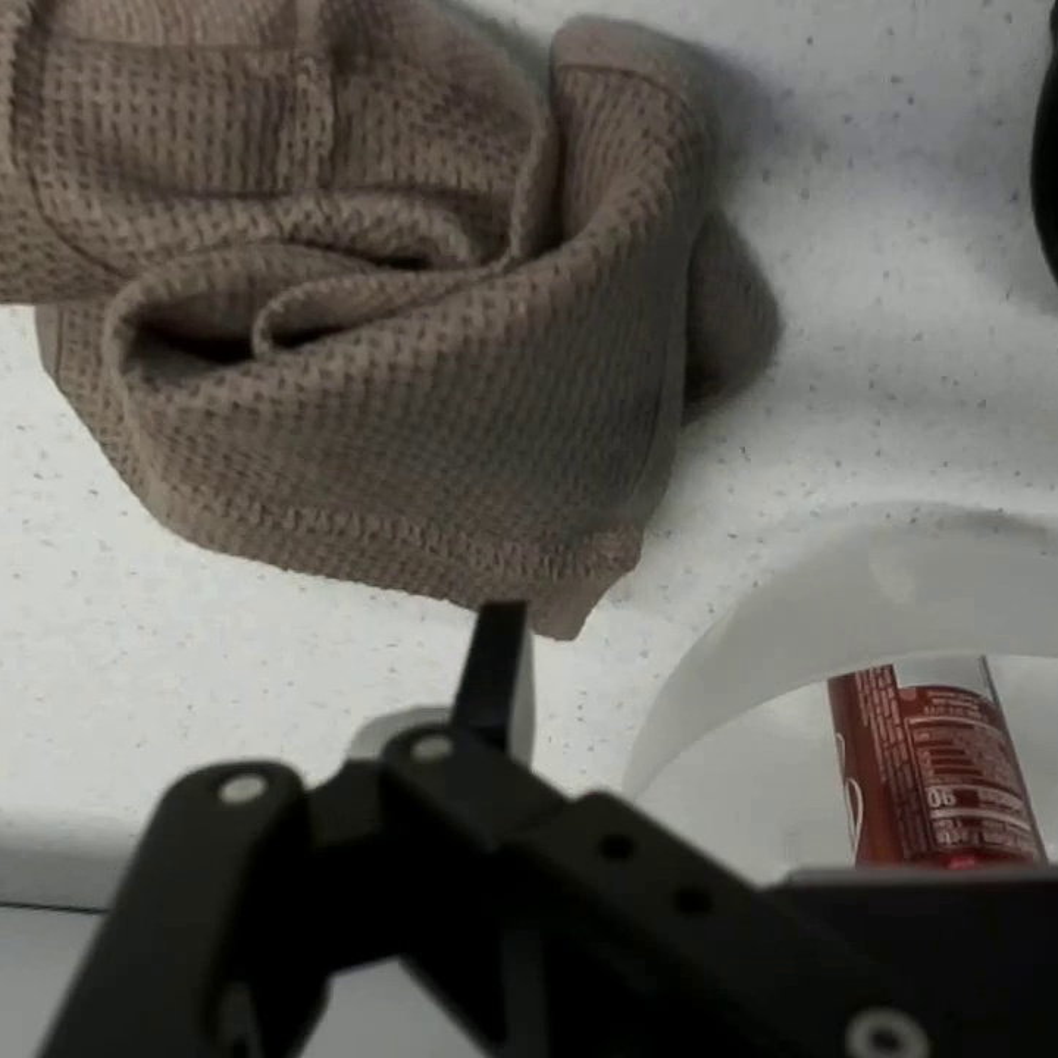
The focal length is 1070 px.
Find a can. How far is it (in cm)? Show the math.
Location: (936, 773)
Edge pixels: (842, 784), (1016, 755)
Size in the image = sqrt((1016 - 842)**2 + (784 - 755)**2) = 176 px
Actual size ~ 5.5 cm
Depth = focal length * actual size / size in the image = 1070 * 5.5 / 176 = 33.4 cm
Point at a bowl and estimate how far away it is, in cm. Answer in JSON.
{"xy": [917, 589], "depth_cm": 30.2}
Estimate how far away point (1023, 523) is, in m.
0.353
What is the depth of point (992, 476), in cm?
34.0
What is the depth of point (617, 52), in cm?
23.2
